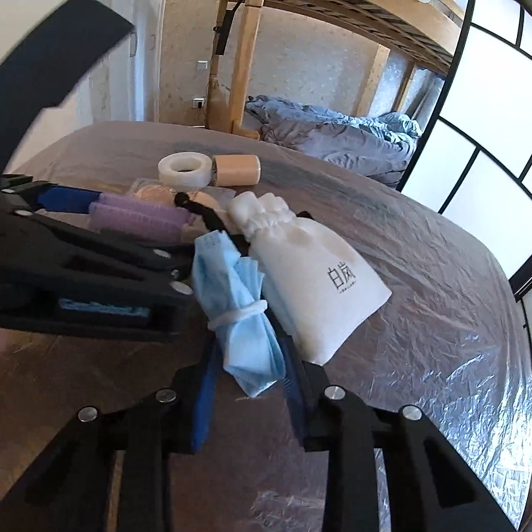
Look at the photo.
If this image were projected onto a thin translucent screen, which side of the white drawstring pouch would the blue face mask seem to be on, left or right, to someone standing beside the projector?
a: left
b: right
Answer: a
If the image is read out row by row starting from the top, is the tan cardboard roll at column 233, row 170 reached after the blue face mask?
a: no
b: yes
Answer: a
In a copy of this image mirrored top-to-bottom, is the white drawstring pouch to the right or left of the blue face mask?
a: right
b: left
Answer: a
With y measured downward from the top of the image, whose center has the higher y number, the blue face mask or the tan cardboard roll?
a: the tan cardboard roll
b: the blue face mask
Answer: b
